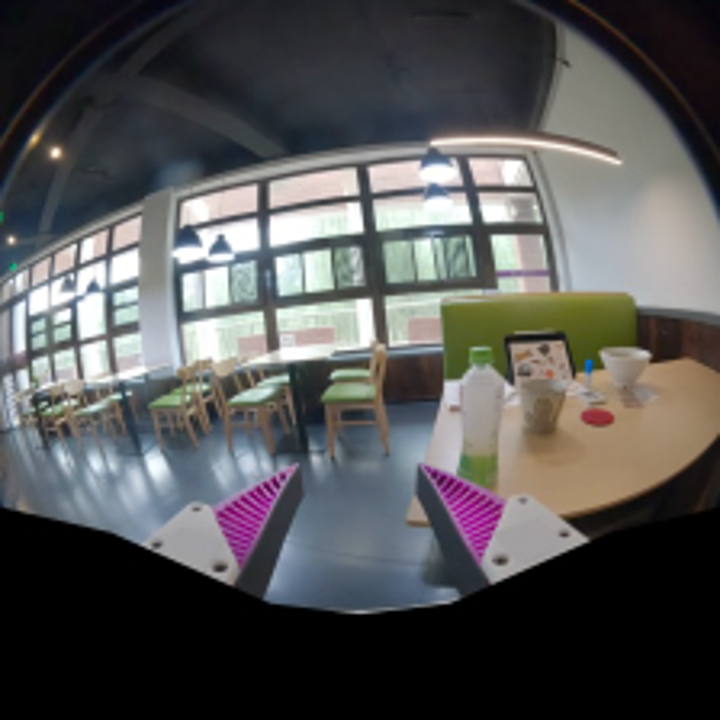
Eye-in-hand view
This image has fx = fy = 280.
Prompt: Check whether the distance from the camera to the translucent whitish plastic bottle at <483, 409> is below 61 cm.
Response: yes

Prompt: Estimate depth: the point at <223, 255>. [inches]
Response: 98 in

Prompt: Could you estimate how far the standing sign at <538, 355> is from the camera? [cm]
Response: 79 cm

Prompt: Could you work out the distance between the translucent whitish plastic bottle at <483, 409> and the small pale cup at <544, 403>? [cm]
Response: 22 cm

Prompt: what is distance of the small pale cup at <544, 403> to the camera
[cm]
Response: 42 cm

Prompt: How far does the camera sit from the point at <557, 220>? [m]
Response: 2.40 m

